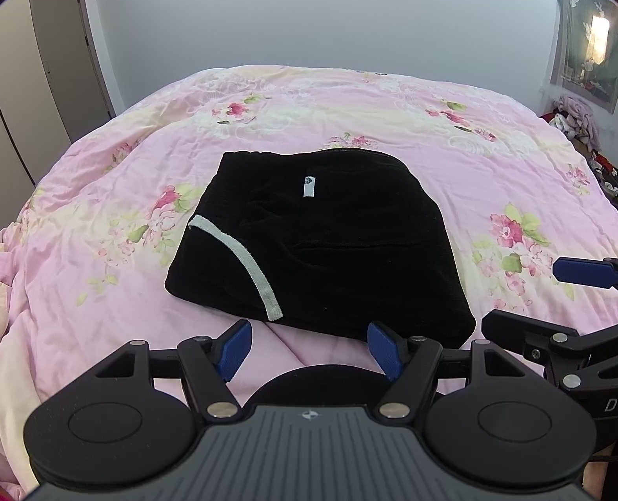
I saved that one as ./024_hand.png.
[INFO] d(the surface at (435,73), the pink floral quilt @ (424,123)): 143.4 cm
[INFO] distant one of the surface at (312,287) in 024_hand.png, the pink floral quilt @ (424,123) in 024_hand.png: the pink floral quilt @ (424,123) in 024_hand.png
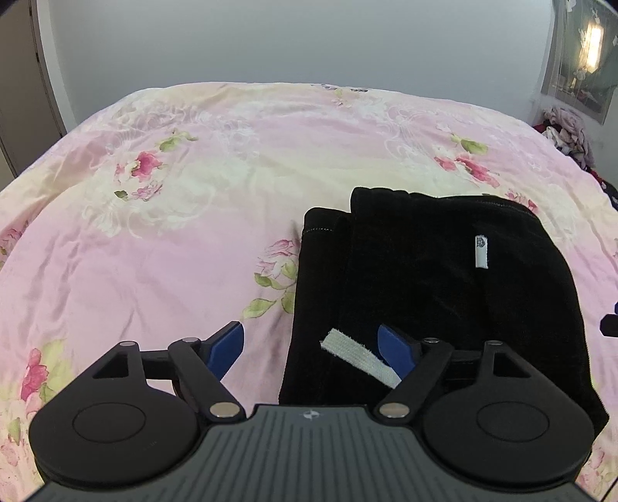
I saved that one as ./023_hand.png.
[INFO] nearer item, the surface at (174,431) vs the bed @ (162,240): the surface at (174,431)
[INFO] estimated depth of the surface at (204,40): 128.1 cm
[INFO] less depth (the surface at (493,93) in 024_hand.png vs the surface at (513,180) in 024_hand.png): the surface at (513,180) in 024_hand.png
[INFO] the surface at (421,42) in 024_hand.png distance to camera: 142.6 cm
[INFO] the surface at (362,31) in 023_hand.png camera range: 119.3 cm
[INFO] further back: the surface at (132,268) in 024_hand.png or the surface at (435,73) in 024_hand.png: the surface at (435,73) in 024_hand.png
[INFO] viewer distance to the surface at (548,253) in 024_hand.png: 33.8 cm
